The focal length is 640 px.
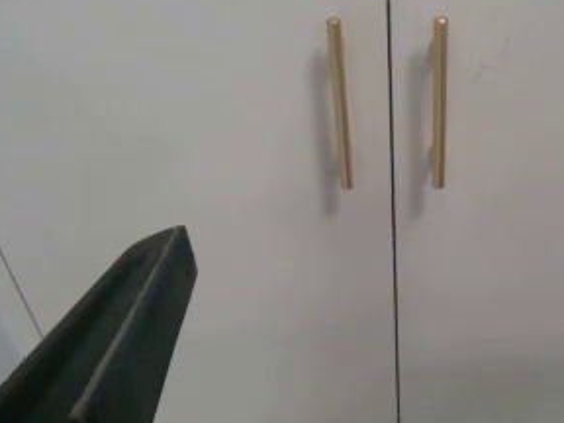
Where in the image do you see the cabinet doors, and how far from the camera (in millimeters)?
(380,208), 597 millimeters

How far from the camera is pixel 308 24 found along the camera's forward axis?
0.51 meters

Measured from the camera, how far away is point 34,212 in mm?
654

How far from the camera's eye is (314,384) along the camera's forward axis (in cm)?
74.1

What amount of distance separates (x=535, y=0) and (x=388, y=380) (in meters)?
0.44

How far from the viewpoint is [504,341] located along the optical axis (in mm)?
668

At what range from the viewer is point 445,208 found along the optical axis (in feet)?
1.93

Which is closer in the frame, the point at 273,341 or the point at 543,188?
the point at 543,188

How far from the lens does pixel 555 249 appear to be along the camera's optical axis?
1.947ft

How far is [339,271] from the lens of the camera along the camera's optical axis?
2.116 ft

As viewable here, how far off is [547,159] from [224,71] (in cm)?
28.8

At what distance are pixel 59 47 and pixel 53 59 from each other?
0.48 inches

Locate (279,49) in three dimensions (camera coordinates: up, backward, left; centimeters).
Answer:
(12.8, -53.0, 0.0)

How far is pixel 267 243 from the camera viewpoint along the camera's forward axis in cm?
63.6

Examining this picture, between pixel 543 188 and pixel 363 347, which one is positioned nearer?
pixel 543 188

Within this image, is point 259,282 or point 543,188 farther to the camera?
point 259,282

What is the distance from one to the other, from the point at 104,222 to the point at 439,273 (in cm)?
33.2

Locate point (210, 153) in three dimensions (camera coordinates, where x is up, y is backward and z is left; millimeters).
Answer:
(50, -591, 60)
